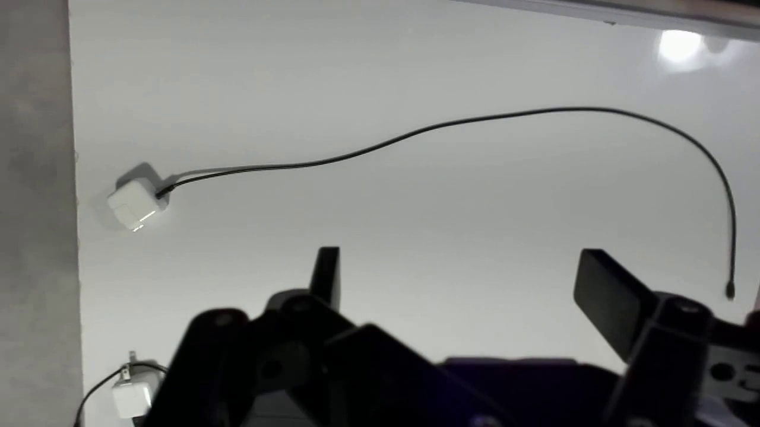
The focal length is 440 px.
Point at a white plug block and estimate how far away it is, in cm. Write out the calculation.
Pixel: (135, 205)
Opposite edges: (117, 218), (154, 188)
Size in pixels = √((154 - 117)² + (218 - 188)²) = 48 px
Real size ≈ 5.2 cm
Distance = focal length · real size / size in pixels = 440 · 5.2 / 48 = 47.7 cm
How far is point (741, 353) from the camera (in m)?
0.11
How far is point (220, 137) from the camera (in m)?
0.50
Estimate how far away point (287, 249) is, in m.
0.53
